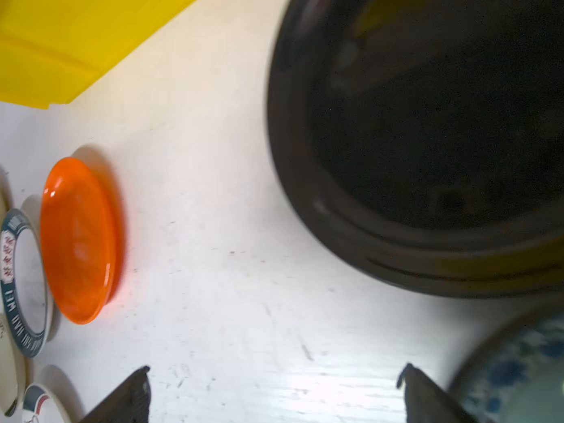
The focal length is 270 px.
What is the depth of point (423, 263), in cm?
10.5
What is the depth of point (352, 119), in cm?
12.9
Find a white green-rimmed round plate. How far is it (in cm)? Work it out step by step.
Pixel: (26, 297)
Opposite edges: (6, 215), (40, 351)
Apparent span = sqrt((40 - 6)**2 + (351 - 215)**2) = 140 px
Physical span ~ 17.9 cm
Depth = focal length * physical span / apparent span = 270 * 17.9 / 140 = 34.5 cm
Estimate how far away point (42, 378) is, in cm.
38.3
